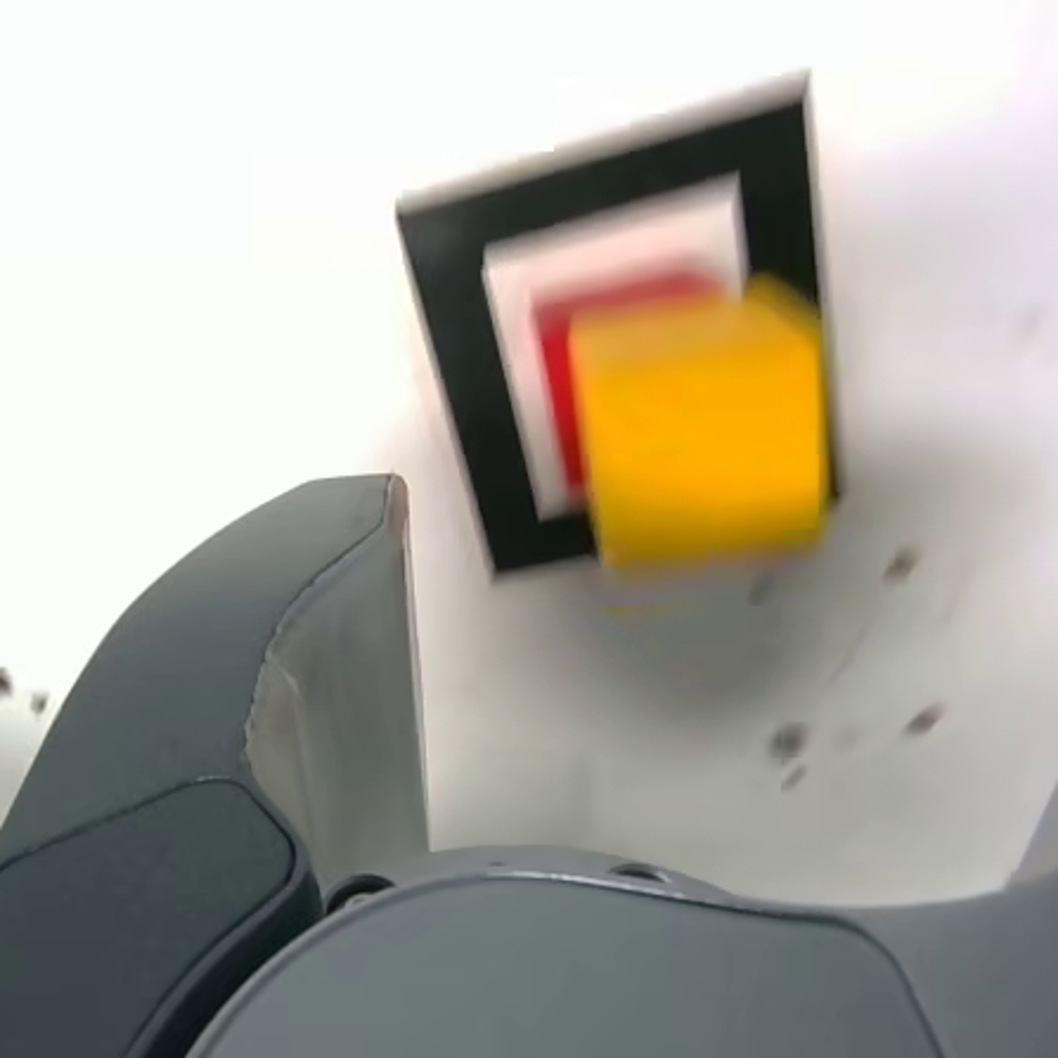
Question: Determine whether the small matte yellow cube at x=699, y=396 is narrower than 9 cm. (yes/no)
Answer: yes

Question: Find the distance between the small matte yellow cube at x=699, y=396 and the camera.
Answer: approximately 15.9 cm

